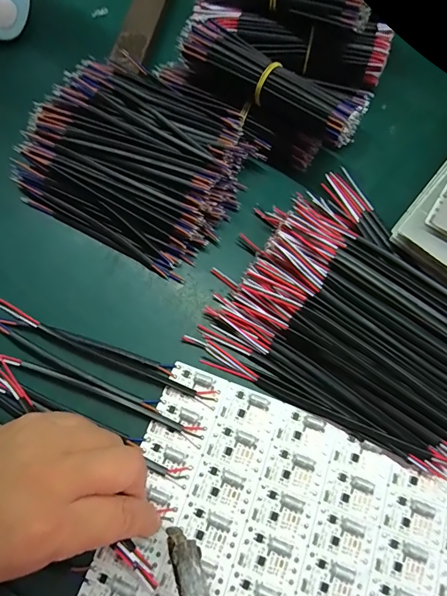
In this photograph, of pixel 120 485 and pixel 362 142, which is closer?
pixel 120 485

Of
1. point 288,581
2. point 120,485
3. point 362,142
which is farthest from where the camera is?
point 362,142

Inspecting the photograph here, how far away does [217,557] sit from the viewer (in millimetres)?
233

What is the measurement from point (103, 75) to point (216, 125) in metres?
0.103

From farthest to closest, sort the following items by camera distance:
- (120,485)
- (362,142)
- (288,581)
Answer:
1. (362,142)
2. (288,581)
3. (120,485)

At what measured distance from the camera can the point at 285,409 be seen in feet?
0.865

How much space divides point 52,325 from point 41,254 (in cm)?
5.8

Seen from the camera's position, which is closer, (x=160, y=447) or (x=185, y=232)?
(x=160, y=447)

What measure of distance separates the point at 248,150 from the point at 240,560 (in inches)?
11.32

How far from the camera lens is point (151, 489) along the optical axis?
0.786 feet

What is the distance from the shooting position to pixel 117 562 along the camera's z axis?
0.229m

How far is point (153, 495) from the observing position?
0.238m

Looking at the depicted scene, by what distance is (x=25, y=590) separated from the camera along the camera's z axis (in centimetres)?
22.1

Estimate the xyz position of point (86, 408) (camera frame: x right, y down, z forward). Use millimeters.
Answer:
(-92, 74, 257)

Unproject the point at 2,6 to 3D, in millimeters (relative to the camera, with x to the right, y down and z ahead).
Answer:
(-189, -250, 326)

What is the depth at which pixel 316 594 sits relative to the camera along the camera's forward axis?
9.04 inches

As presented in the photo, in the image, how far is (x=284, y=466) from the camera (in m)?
0.252

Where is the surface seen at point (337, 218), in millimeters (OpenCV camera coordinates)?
(90, -63, 301)

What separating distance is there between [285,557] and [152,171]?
0.273 metres

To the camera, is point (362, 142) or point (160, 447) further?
point (362, 142)

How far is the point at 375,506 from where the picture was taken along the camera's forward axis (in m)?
0.247

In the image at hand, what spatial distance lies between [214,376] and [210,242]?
0.345 ft

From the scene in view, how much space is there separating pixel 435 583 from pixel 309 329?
0.566 feet
